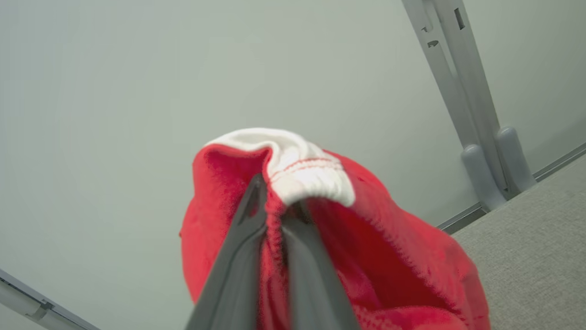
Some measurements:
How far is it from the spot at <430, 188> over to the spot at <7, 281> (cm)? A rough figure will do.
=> Roughly 97 centimeters.
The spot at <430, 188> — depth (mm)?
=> Roughly 614 millimeters.
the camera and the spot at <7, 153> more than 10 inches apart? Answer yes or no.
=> Yes.
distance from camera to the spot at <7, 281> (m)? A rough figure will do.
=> Roughly 0.56 meters.
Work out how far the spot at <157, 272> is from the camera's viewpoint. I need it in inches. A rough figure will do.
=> Roughly 26 inches.
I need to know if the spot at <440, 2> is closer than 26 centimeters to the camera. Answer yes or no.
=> No.
